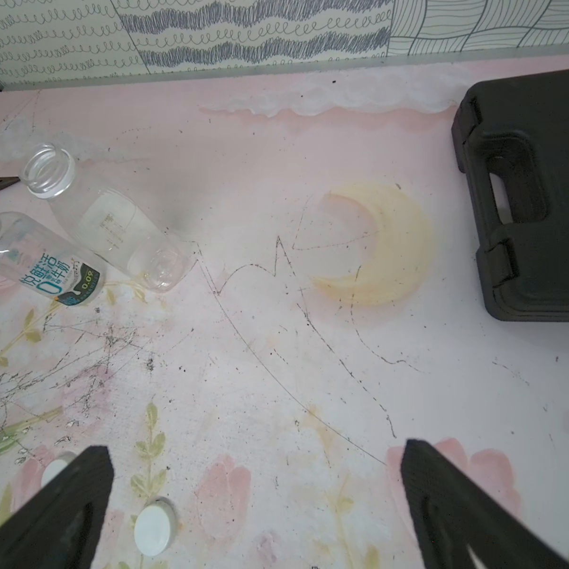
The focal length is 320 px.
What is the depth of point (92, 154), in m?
0.534
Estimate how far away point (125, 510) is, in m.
0.331
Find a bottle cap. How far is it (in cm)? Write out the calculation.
Position in the image: (152, 532)
Edge pixels: (140, 512), (171, 542)
Apparent size = √((171 − 140)² + (542 − 512)²) = 43 px
Physical size ≈ 4.0 cm
Depth = focal length × physical size / apparent size = 320 × 4.0 / 43 = 29.8 cm
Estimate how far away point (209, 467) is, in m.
0.327
